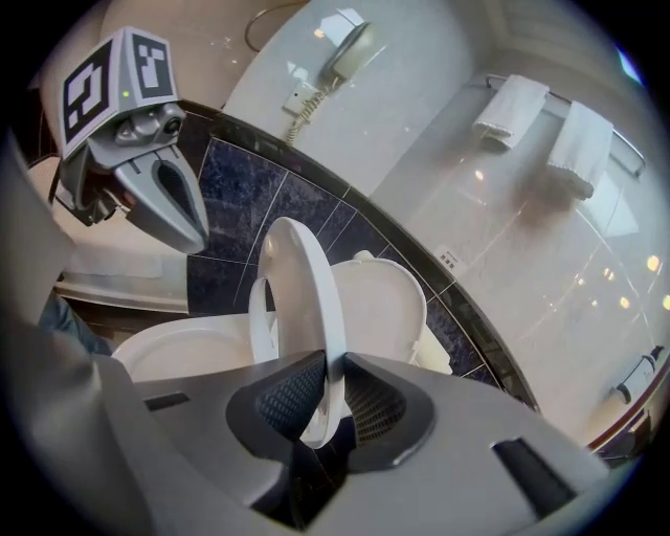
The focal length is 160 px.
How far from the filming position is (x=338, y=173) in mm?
490

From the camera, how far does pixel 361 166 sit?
0.50 metres

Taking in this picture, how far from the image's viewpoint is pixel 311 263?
120 millimetres

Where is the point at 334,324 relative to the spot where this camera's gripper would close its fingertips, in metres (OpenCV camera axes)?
(0.006, -0.018, 0.000)

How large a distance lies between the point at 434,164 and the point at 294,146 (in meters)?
0.46

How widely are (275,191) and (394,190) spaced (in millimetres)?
420

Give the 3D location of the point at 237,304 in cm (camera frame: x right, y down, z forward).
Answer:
(-53.4, 16.6, 76.4)

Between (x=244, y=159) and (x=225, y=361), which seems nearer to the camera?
(x=244, y=159)

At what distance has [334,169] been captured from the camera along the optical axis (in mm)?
472

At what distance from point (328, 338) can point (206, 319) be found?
1.631 feet

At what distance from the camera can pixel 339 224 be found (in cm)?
67.1

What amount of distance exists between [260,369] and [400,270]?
0.30m

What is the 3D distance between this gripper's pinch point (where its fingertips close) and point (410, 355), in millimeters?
224

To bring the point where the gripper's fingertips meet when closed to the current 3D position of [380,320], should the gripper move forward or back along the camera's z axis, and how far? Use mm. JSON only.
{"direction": "forward", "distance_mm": 209}

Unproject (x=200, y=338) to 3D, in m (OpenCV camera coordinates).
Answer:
(-0.396, 0.191, 0.359)

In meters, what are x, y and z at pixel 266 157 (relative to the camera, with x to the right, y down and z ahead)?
(-0.194, -0.322, 0.361)

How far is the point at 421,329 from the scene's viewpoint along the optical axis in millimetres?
255

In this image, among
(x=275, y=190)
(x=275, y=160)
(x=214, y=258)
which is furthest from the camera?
(x=214, y=258)

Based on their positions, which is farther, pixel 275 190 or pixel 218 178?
pixel 275 190

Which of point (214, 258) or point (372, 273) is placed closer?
point (372, 273)

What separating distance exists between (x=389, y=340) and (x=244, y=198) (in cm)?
54.8

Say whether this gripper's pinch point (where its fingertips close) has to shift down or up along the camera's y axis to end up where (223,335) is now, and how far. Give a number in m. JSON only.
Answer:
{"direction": "down", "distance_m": 0.135}

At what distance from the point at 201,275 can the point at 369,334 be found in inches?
26.52

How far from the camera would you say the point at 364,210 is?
62.6 centimetres

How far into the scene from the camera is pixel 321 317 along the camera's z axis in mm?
108

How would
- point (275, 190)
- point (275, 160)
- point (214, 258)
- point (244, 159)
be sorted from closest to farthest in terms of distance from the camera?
1. point (244, 159)
2. point (275, 160)
3. point (275, 190)
4. point (214, 258)

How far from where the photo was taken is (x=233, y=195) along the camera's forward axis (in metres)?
0.40
